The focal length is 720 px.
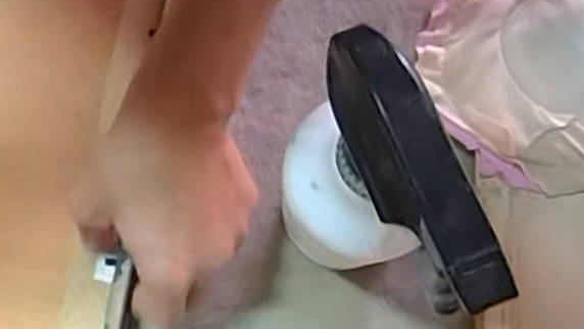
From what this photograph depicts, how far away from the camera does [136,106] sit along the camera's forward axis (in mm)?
326

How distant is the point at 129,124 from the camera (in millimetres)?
329

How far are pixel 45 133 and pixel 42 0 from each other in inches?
3.44

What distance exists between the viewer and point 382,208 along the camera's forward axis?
214 mm

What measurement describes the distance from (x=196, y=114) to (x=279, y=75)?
0.121m

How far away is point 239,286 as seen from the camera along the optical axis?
41.7cm

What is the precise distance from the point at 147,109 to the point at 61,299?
0.453 feet

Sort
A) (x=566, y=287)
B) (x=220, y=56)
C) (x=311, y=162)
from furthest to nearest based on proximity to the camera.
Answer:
(x=566, y=287), (x=220, y=56), (x=311, y=162)

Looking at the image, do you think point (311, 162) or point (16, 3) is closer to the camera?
point (311, 162)

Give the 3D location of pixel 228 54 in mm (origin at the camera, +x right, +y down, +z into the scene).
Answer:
(-29, -49, 319)

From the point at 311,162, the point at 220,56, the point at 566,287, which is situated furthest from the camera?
the point at 566,287

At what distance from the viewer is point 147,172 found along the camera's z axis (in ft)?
1.085

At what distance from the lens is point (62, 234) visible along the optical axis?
0.403m

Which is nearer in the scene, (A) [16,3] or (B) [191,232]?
(B) [191,232]

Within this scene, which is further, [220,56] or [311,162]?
[220,56]

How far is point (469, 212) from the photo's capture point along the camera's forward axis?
0.190 meters

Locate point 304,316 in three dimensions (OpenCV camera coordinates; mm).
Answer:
(7, 84, 414)

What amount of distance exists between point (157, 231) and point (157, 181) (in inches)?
0.91

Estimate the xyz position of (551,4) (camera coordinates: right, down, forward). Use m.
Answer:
(0.153, -0.094, 0.421)

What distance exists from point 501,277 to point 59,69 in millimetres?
318

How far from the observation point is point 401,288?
1.376 ft

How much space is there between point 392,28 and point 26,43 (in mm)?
225

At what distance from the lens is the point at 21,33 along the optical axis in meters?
0.431
